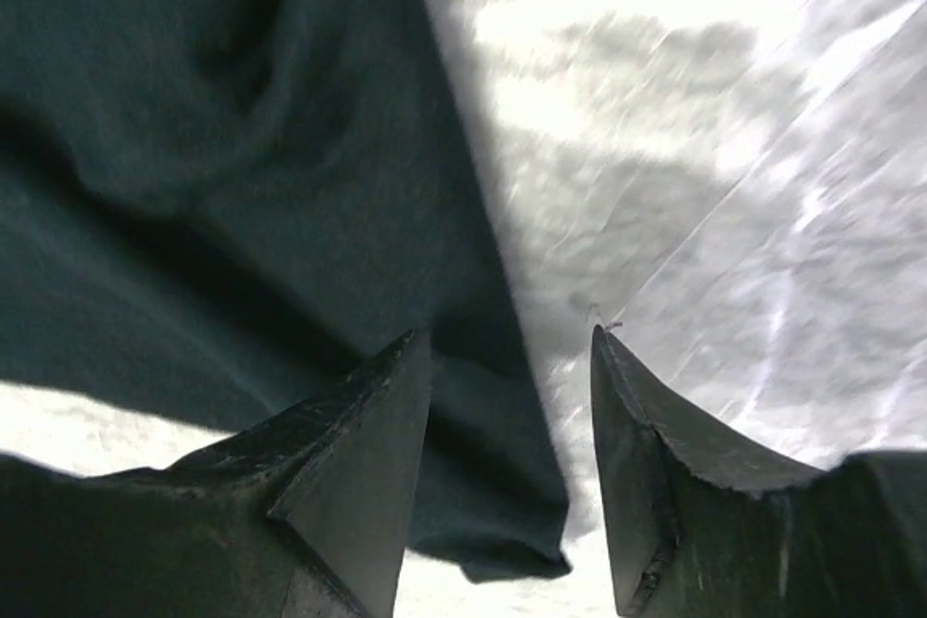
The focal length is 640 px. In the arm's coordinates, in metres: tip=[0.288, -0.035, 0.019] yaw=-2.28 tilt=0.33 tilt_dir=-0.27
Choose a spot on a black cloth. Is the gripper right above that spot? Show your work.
Black cloth: at (238, 191)
Going straight down, the gripper lands at: (513, 321)
Error right in the image ≈ -0.064 m
Error up in the image ≈ 0.032 m
Image right, in the arm's axes = (cos(yaw), sin(yaw)) = (cos(-2.28), sin(-2.28)) = (-0.651, -0.759)
Image up, in the arm's axes = (-sin(yaw), cos(yaw)) = (0.759, -0.651)
Move = error right * image right + error up * image up = -0.064 * (-0.651, -0.759) + 0.032 * (0.759, -0.651) = (0.066, 0.028) m
Target = tip + move = (0.288, -0.035) + (0.066, 0.028) = (0.354, -0.007) m
Distance to move = sqrt(0.066^2 + 0.028^2) = 0.072 m
Lined up (within 0.02 m)? 0.072 >= 0.02, so no
